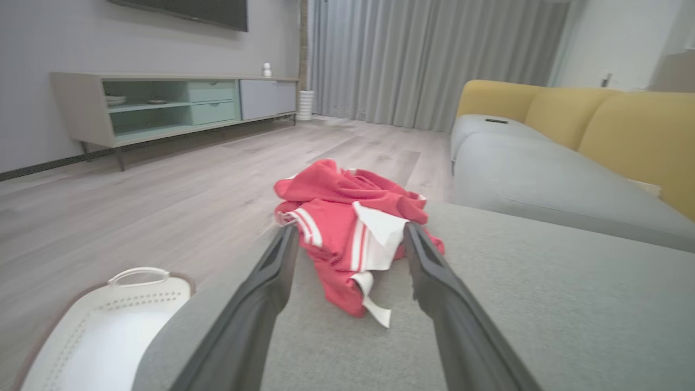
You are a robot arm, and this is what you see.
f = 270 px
depth at pixel (443, 294):
7 cm
measured depth of pixel (458, 156):
164 cm
pixel (80, 213) distance to camera:
109 cm
dist pixel (416, 142) to pixel (598, 115):
173 cm
front-most of pixel (415, 58), pixel (328, 131):
Pixel (328, 131)
